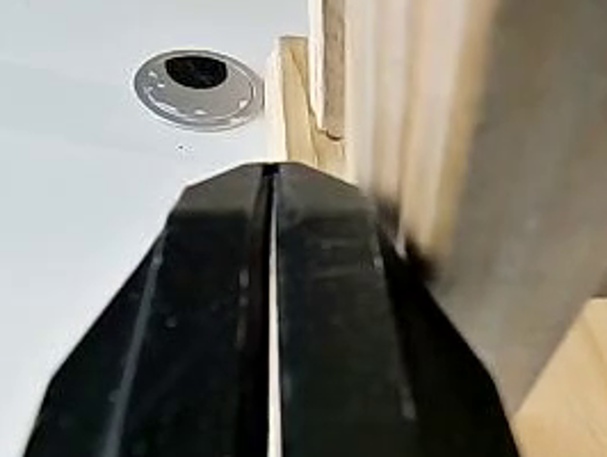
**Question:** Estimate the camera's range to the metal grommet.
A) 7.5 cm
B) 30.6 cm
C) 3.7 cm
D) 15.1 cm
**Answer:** B

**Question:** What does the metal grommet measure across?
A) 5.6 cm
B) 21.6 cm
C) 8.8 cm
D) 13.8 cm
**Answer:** A

